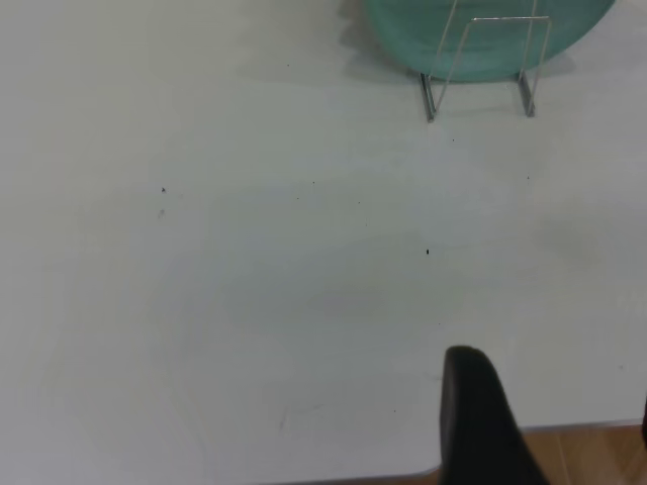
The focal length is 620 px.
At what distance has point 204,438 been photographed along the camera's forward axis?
383 millimetres

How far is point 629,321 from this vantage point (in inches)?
16.12

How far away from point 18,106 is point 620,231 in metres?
0.469

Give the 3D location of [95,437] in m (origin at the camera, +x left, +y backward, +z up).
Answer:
(0.144, -0.384, -0.115)

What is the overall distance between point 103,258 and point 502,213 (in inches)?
11.26

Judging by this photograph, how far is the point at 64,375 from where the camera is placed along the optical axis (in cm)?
40.2

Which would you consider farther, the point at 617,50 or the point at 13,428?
the point at 617,50

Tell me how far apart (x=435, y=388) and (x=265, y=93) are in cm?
26.8

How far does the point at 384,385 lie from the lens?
15.50 inches

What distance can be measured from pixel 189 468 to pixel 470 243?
0.237 m

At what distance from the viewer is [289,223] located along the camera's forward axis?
44.7 centimetres

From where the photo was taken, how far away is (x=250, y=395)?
39.3 centimetres

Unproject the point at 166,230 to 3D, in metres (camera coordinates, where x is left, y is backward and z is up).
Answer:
(0.118, -0.447, 0.014)

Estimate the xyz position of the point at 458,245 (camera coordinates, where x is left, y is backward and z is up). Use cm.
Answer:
(-9.0, -43.7, 0.4)

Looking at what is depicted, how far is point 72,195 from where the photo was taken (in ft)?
1.518

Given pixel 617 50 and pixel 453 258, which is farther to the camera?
pixel 617 50

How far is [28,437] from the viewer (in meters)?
0.385

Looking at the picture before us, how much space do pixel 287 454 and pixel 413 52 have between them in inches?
11.97

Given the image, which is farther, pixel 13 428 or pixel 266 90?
pixel 266 90

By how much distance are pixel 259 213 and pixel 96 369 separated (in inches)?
5.96

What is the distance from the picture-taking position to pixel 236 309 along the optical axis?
41.9 centimetres
